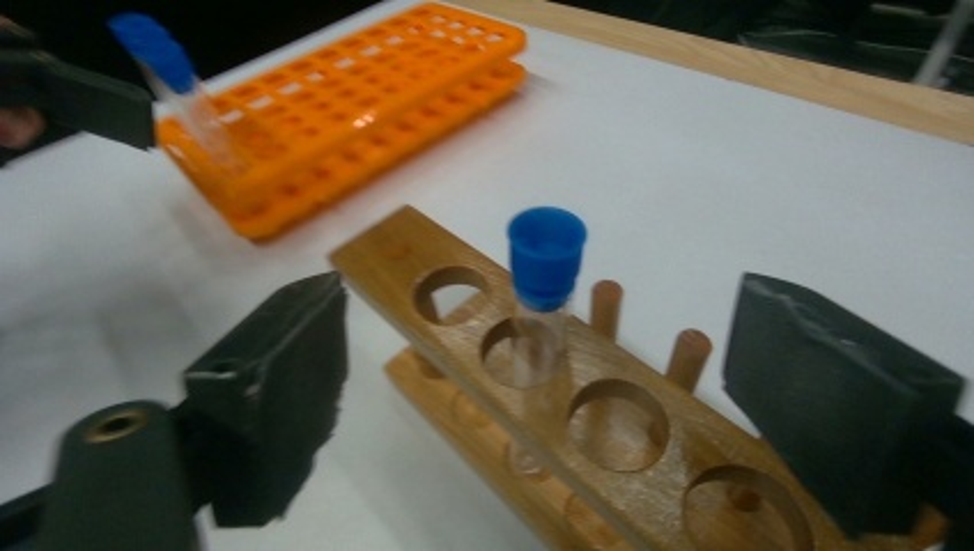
Suppose the planner mirrors the frame horizontally. Which side, left or right, holds the orange rack at (x=329, y=118)?
[1] right
[2] left
1
Where should a robot be, left or right of the orange rack at (x=329, y=118), to push it away from the side edge of the picture it's nearest?
[1] left
[2] right
1
